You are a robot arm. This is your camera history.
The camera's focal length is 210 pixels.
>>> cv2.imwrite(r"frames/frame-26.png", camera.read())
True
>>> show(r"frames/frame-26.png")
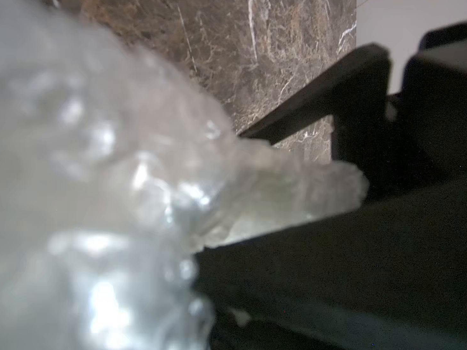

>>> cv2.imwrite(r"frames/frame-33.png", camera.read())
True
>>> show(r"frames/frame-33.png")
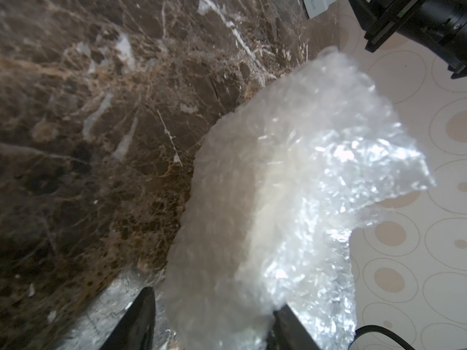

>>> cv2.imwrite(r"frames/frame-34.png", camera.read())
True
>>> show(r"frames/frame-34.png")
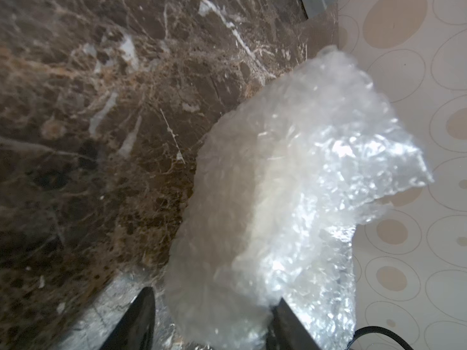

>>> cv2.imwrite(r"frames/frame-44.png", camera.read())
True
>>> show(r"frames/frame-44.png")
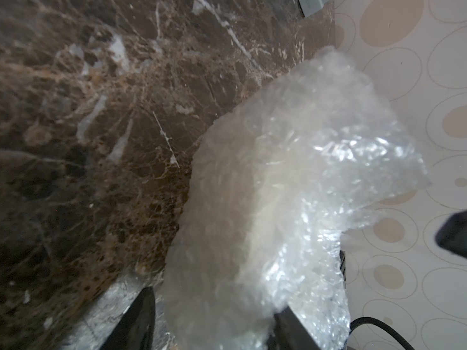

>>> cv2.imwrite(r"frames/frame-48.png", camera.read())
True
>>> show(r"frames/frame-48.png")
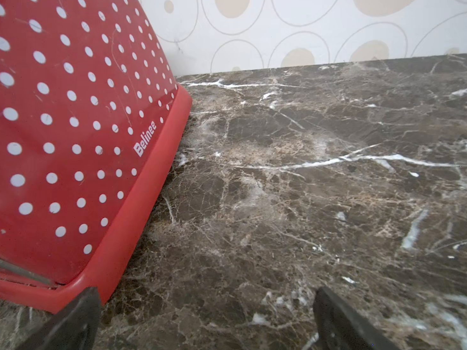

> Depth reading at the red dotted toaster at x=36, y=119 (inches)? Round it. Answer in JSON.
{"estimate_in": 4}
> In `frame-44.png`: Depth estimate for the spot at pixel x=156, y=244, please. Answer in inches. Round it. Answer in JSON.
{"estimate_in": 5}
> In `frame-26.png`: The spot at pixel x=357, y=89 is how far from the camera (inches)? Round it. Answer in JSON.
{"estimate_in": 3}
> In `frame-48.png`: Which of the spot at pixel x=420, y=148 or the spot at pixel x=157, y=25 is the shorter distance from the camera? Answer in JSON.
{"estimate": "spot at pixel x=420, y=148"}
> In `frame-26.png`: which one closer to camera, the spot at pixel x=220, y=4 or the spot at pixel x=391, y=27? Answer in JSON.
{"estimate": "spot at pixel x=220, y=4"}
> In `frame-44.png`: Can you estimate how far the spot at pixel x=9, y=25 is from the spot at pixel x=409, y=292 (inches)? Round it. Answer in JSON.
{"estimate_in": 30}
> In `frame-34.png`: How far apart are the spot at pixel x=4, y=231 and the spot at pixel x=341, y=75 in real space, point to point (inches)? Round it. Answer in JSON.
{"estimate_in": 5}
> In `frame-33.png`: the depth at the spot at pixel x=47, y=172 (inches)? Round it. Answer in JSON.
{"estimate_in": 3}
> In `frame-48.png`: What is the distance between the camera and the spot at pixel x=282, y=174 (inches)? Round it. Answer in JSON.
{"estimate_in": 9}
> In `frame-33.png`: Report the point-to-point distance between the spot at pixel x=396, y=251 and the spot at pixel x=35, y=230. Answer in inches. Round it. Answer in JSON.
{"estimate_in": 27}
